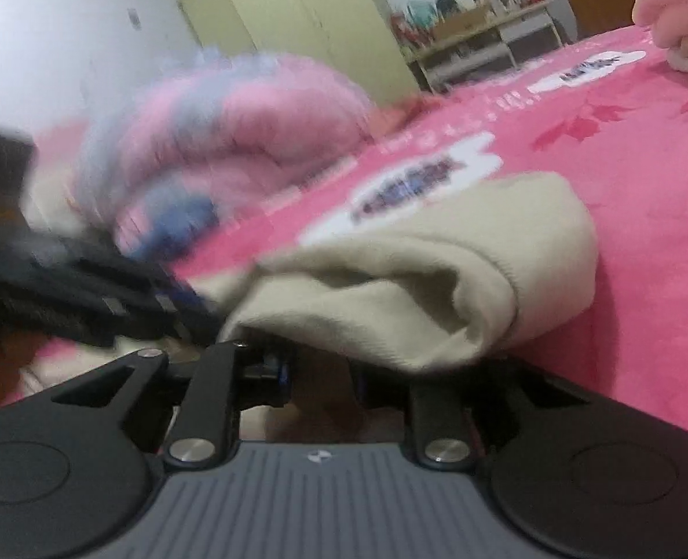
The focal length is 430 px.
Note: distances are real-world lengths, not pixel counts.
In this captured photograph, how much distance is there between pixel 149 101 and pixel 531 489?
1154 mm

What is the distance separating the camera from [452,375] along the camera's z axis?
8.6 cm

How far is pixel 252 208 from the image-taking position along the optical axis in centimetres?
90.1

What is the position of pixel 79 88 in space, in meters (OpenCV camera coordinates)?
(-1.176, -0.818, 1.523)

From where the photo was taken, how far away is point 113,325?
0.467 feet

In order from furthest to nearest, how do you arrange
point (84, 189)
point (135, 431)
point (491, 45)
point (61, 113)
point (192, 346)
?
point (491, 45) → point (61, 113) → point (84, 189) → point (192, 346) → point (135, 431)

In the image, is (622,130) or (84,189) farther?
(84,189)

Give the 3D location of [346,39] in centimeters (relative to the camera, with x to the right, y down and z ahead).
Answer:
(2.7, -127.4, 205.9)

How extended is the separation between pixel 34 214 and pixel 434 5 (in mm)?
2282

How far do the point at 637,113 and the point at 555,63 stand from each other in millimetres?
630

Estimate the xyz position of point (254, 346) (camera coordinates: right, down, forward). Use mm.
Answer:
(-22, 17, 105)

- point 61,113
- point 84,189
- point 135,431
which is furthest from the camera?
point 61,113

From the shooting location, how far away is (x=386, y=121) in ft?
3.325

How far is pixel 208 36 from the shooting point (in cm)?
223.9

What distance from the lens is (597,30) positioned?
1694 millimetres

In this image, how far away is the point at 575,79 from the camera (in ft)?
1.862

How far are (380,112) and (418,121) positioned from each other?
0.677ft

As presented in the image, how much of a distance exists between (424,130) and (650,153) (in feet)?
1.789

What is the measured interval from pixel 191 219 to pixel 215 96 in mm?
280

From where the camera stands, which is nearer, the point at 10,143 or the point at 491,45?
the point at 10,143

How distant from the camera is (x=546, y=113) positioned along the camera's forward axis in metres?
0.484

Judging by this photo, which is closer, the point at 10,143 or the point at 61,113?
the point at 10,143

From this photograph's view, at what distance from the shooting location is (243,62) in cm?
109.2
